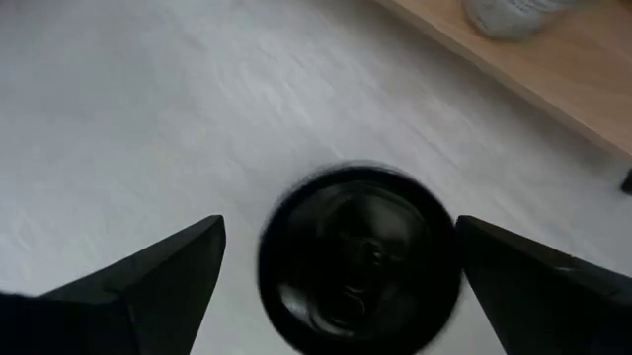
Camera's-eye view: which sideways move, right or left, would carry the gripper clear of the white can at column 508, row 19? Left
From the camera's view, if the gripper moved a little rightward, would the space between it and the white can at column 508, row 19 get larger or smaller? Smaller
